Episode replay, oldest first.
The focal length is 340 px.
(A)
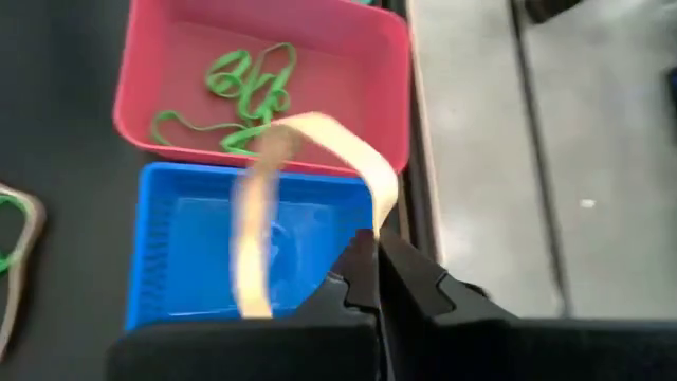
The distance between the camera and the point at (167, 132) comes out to 25 centimetres.
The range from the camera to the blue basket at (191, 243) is 25 centimetres.
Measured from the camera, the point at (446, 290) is 7 centimetres away.
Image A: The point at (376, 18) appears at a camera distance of 26 centimetres.
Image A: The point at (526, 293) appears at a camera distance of 139 centimetres.
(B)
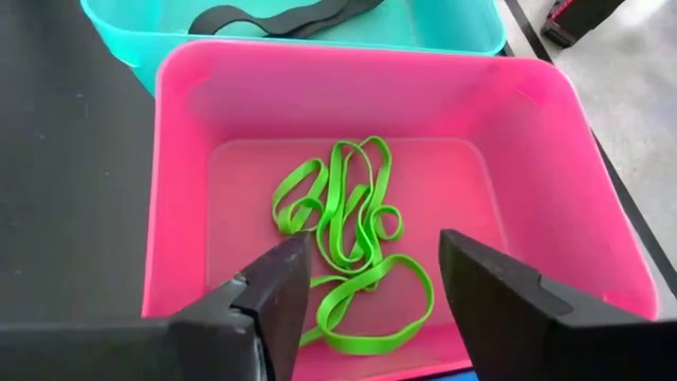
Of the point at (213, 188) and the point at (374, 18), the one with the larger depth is the point at (374, 18).
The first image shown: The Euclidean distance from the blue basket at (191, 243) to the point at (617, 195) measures 205 centimetres.
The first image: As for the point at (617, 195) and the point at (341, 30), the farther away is the point at (617, 195).
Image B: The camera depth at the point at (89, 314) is 15 centimetres.
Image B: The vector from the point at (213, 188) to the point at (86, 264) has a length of 6 centimetres.
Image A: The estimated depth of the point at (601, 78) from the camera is 173 centimetres.
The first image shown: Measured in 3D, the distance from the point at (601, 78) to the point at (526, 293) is 119 centimetres.
